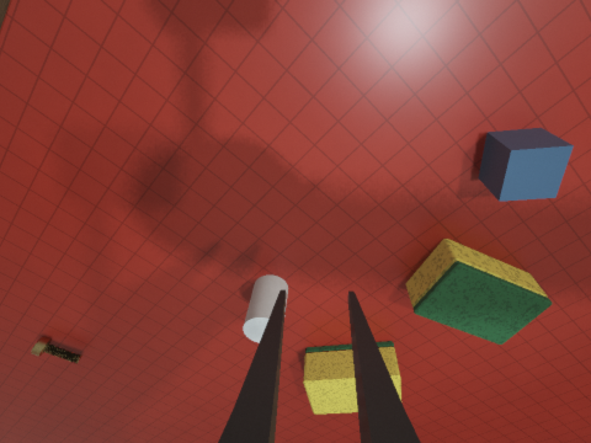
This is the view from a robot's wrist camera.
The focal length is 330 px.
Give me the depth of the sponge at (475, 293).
24.3 centimeters

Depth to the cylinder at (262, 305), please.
26.5 centimeters

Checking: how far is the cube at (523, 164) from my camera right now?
18.7 centimeters

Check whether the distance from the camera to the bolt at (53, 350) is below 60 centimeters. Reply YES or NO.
YES

